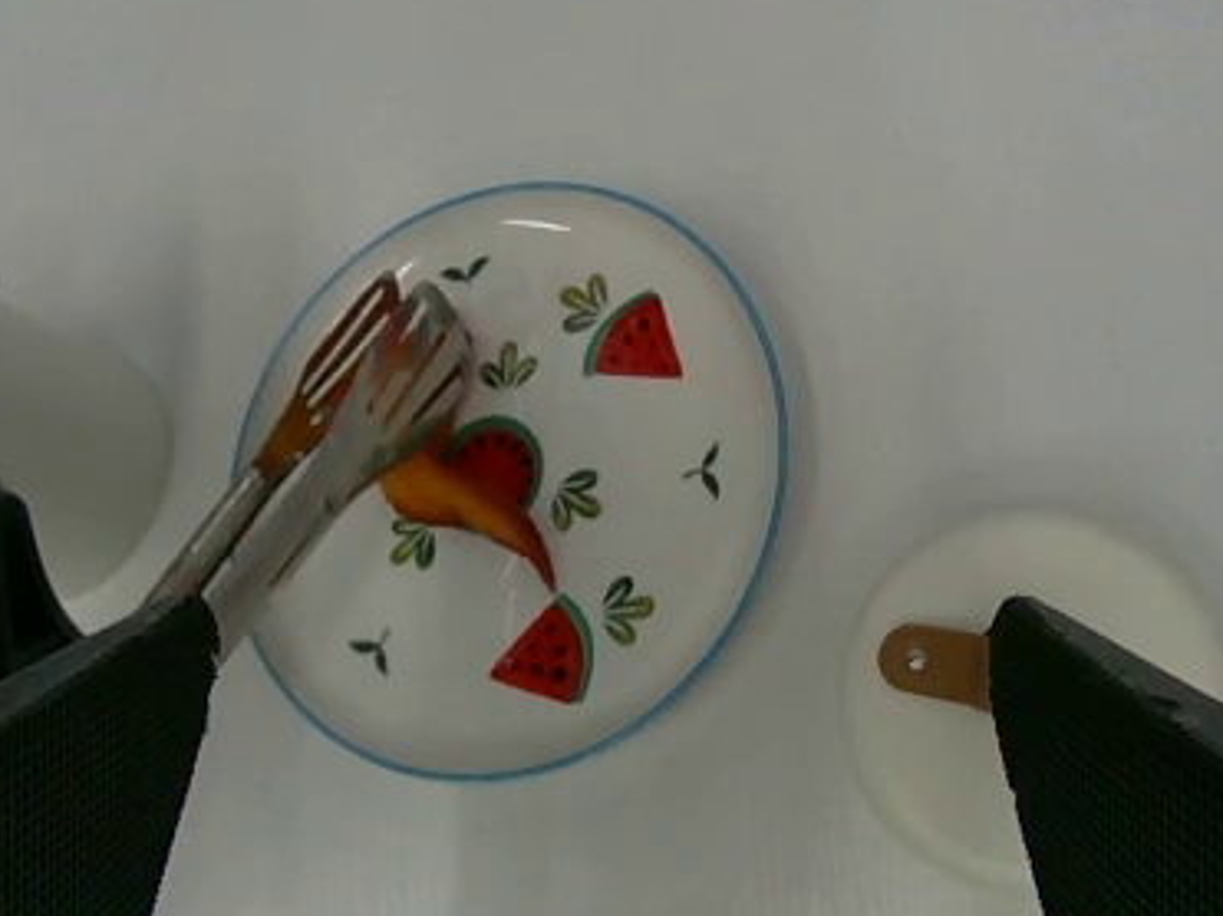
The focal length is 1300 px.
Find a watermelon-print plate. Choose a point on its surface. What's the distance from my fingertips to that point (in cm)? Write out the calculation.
Where the fingertips would meet: pixel (590, 612), depth ≈ 14.9 cm
Watermelon-print plate: pixel (627, 400), depth ≈ 43.1 cm
Forward = object depth − fingertip depth = 43.1 − 14.9 = 28.2 cm
Right of the fingertips ≈ 0.5 cm
Down from the fingertips ≈ -3.2 cm
Total distance = √(forward² + right² + down²) = √(28.2² + 0.5² + (-3.2)²) = 28.4 cm
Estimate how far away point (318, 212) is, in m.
0.513
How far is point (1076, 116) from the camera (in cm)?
41.1
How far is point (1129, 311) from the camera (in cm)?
38.7
